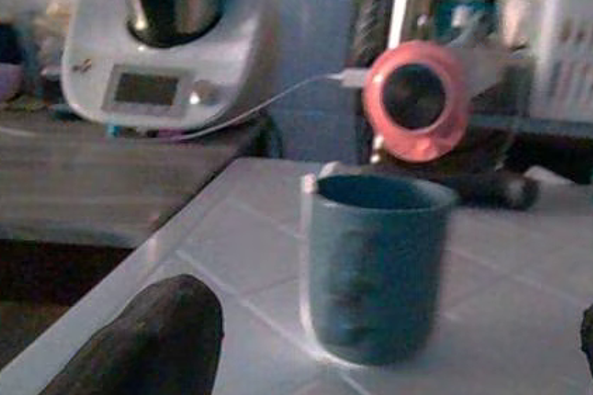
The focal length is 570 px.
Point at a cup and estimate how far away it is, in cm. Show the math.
Pixel: (374, 267)
Opposite edges: (307, 257), (440, 280)
Span in pixels = sqrt((440 - 307)^2 + (280 - 257)^2) = 135 px
True span ≈ 7.2 cm
Depth = focal length * true span / span in pixels = 570 * 7.2 / 135 = 30.4 cm
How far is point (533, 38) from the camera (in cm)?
77.1
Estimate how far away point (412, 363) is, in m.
0.351
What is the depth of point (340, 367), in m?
0.343
